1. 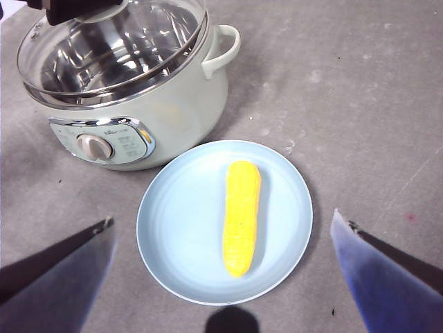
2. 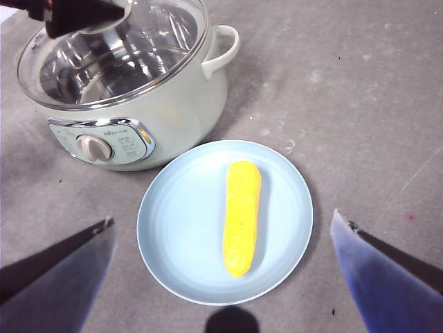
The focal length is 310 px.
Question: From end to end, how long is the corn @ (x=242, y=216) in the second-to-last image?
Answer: The span of the corn @ (x=242, y=216) in the second-to-last image along its longest direction is 0.13 m.

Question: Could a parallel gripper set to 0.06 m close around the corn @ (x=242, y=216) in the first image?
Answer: yes

